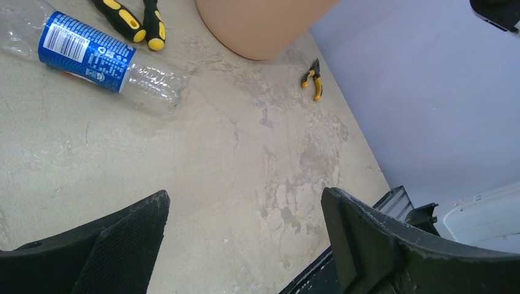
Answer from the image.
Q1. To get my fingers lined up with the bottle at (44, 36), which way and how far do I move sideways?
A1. 203 mm to the left

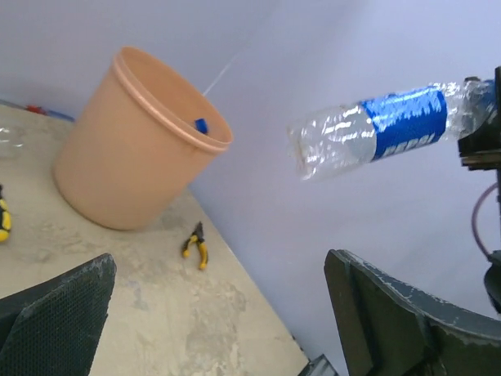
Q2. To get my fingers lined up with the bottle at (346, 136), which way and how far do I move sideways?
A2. 102 mm to the right

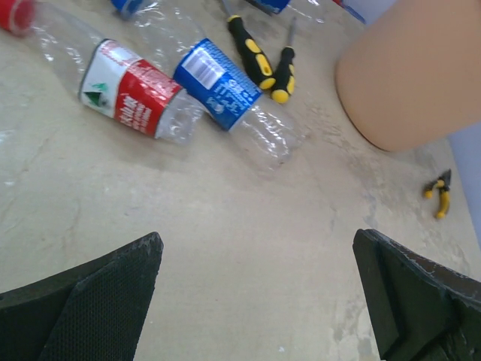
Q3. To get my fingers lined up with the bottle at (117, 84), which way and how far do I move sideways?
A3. 116 mm to the left

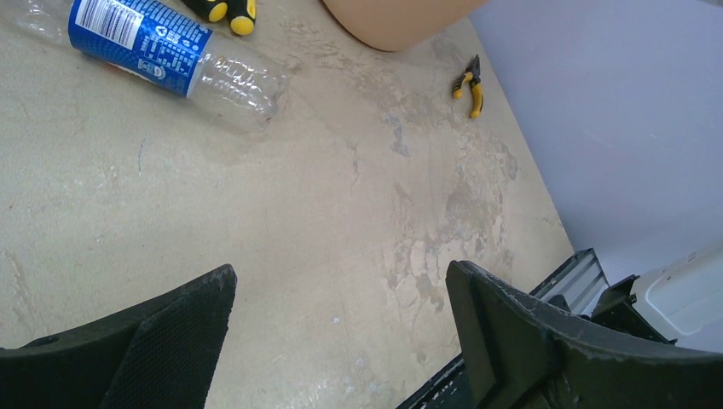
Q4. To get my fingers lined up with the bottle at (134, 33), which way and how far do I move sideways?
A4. 149 mm to the left

